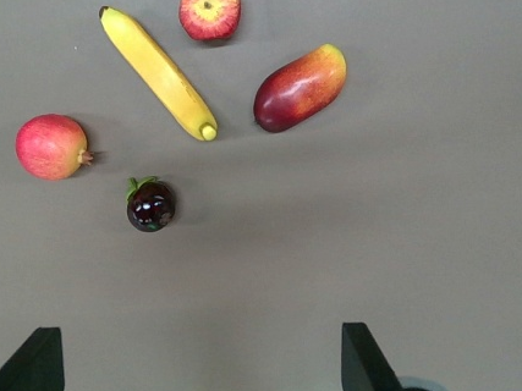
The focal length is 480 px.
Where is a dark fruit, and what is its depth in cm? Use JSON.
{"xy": [150, 199], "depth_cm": 55.6}
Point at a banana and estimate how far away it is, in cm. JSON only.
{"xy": [148, 59], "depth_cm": 53.4}
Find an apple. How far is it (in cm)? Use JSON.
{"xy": [210, 5], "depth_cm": 49.4}
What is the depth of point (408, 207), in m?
0.603
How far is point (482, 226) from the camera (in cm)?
60.7
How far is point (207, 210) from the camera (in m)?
0.612
